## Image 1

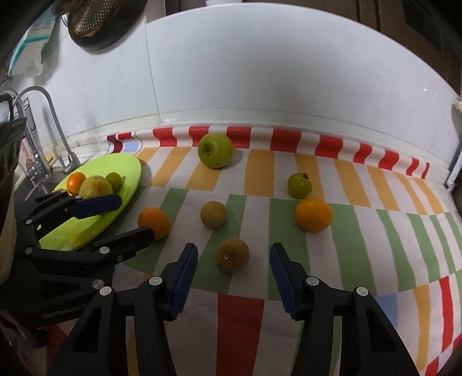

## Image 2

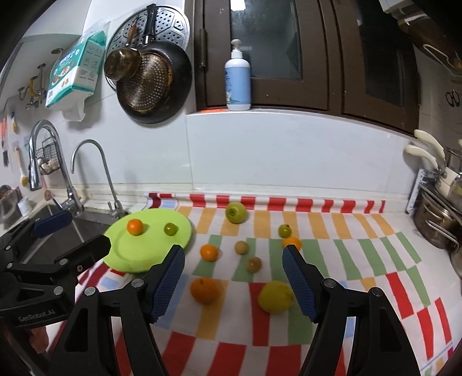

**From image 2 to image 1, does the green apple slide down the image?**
no

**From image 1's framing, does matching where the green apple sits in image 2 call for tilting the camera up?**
yes

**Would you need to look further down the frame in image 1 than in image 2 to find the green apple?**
no

